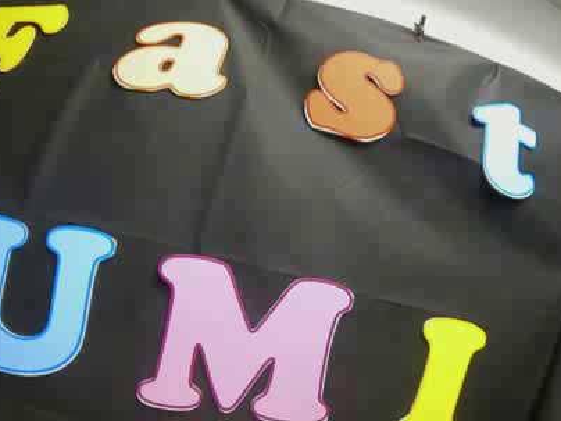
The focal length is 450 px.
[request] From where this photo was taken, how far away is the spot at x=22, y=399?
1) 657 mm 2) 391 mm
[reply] 1
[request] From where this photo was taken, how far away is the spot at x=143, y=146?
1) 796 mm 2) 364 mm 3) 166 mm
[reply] 1
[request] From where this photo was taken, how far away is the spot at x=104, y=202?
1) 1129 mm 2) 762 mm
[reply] 2
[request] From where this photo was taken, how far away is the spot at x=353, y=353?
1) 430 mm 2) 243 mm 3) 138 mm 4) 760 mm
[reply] 4
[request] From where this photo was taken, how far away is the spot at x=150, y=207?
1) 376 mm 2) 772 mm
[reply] 2
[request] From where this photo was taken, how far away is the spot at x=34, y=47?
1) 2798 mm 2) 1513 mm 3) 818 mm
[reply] 3
